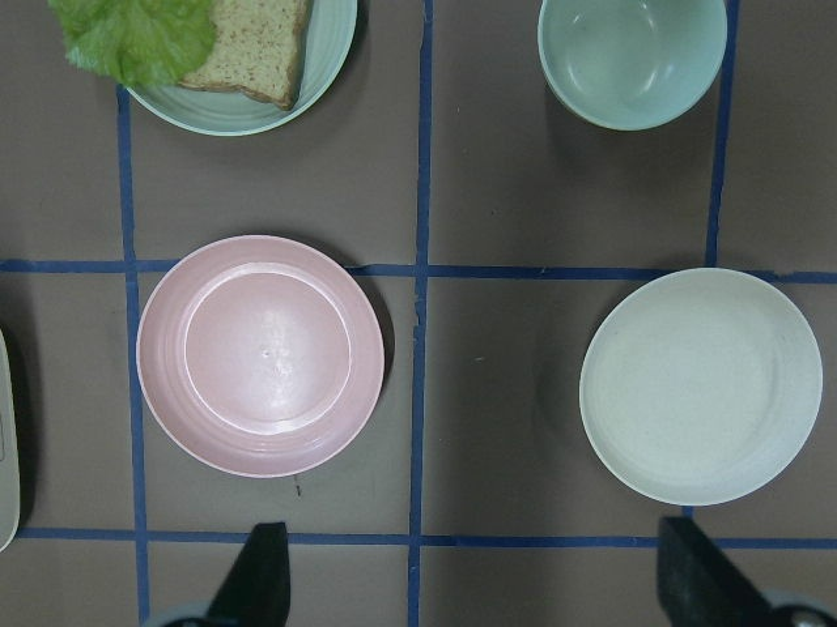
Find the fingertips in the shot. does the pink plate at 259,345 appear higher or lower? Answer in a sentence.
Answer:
The pink plate at 259,345 is higher in the shot.
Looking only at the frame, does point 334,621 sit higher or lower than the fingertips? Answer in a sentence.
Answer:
Point 334,621 is lower in the frame.
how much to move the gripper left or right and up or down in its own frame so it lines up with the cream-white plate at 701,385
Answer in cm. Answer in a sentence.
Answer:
In gripper coordinates, pointing the fingers straight at the cream-white plate at 701,385 calls for a shift of 22.3 cm to the right and 4.2 cm down.
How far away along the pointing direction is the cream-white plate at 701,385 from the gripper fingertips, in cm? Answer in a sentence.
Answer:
The gripper's remaining advance to be level with the cream-white plate at 701,385 is 35.5 cm.
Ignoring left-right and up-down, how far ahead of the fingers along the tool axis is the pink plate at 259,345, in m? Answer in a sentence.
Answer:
Along the gripper's pointing direction, the pink plate at 259,345 lies ahead of the fingertips by 0.353 m.
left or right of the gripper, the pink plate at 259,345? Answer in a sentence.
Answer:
For alignment with the pink plate at 259,345, the direction of travel is left.
